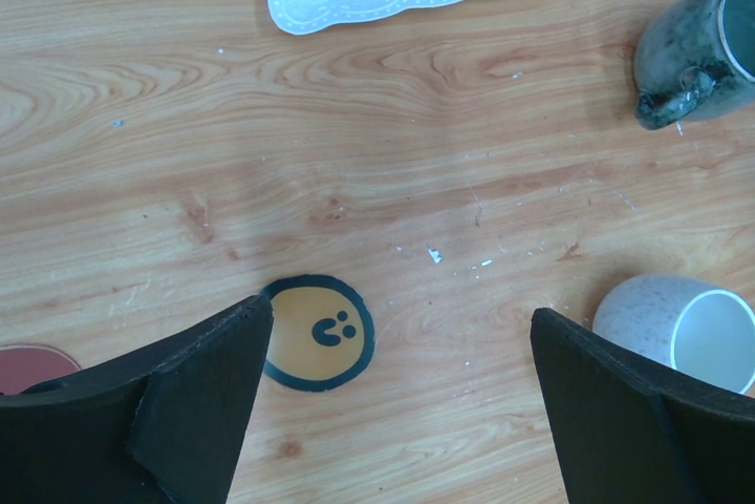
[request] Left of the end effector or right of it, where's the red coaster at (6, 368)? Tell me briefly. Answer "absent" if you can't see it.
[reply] Easy: left.
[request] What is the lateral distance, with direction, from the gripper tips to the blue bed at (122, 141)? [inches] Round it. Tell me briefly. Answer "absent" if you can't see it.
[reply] absent
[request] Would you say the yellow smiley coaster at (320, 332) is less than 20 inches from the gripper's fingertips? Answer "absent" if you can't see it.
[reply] yes
